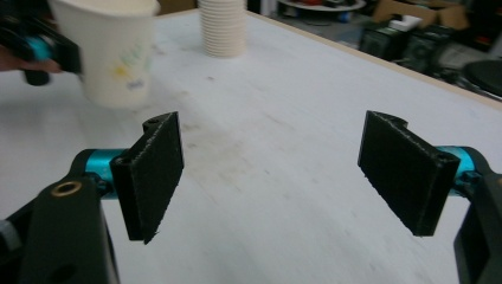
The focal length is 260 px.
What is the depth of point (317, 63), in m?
0.421
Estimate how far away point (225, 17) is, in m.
0.388
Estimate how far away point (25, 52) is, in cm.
17.4
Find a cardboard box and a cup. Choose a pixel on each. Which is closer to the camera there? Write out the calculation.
Cardboard box: pixel (438, 12), depth ≈ 194.9 cm
Cup: pixel (221, 12), depth ≈ 38.2 cm
Compare the depths: 38.2 < 194.9
Closer to the camera: cup
